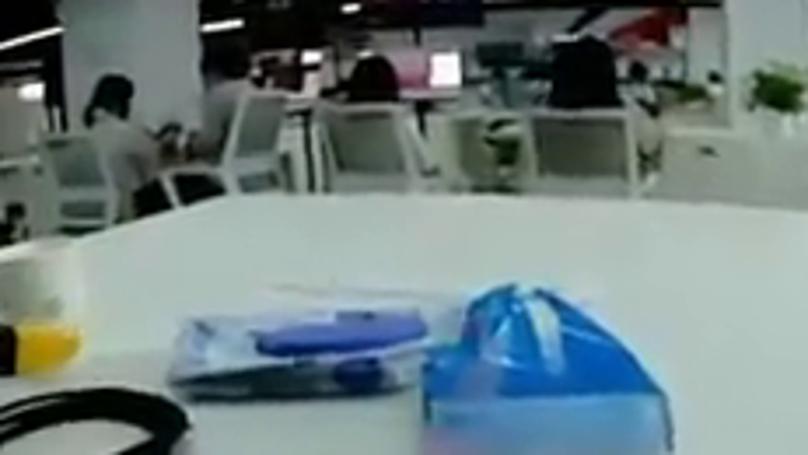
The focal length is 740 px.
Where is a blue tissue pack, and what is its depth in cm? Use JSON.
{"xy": [547, 418], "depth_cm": 28.9}
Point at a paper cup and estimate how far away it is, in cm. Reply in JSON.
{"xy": [33, 278], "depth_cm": 48.1}
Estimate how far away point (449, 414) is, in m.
0.296
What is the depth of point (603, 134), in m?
2.750
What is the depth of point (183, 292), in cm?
70.7
